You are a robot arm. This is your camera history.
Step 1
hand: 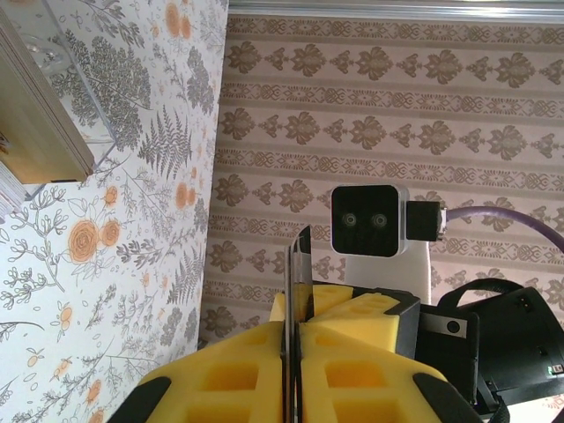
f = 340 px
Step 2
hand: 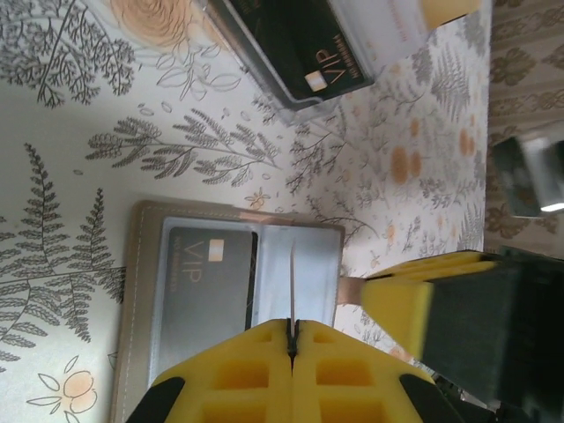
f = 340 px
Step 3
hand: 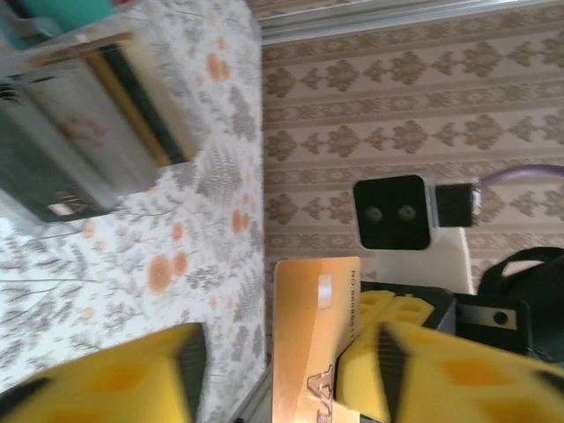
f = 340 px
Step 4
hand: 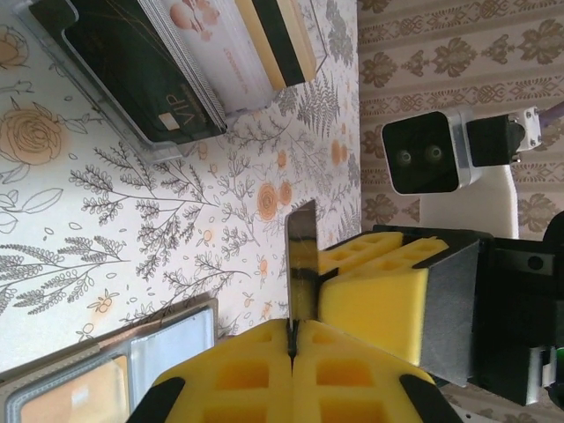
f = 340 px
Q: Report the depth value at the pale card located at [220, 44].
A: 0.180 meters
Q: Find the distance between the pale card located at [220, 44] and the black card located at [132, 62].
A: 0.046 meters
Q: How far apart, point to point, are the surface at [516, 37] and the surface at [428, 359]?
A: 0.659 meters
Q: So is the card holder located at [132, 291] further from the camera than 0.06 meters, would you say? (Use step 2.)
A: Yes
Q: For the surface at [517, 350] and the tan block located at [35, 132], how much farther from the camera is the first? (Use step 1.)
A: 0.059 meters
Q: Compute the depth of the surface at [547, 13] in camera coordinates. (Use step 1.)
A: 0.647 meters
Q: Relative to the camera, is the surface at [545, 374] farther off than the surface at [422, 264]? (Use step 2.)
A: No
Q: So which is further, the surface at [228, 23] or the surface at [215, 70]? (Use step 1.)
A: The surface at [228, 23]
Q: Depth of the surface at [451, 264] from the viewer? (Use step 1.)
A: 0.685 meters
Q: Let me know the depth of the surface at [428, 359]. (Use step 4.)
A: 0.123 meters
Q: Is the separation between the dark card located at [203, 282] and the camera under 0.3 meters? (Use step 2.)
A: Yes
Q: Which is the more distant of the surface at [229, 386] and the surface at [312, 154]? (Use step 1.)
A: The surface at [312, 154]
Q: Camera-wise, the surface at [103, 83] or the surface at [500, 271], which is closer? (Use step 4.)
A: The surface at [500, 271]
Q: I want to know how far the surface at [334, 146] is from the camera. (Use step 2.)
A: 0.257 meters
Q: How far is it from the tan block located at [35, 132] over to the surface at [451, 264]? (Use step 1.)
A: 0.711 meters
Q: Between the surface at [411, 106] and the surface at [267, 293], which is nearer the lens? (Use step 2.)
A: The surface at [267, 293]
